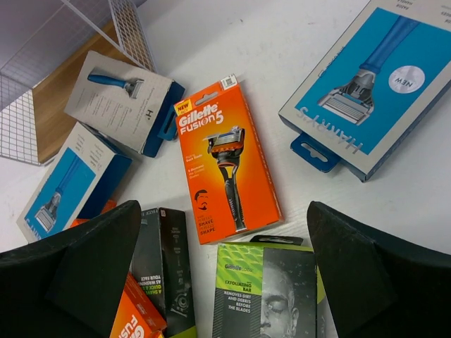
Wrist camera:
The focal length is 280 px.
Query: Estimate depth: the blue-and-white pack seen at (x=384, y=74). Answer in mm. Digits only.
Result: 266
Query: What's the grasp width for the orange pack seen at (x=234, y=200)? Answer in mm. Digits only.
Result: 101
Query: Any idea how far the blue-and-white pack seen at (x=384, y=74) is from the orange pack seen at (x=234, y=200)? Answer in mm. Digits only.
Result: 198
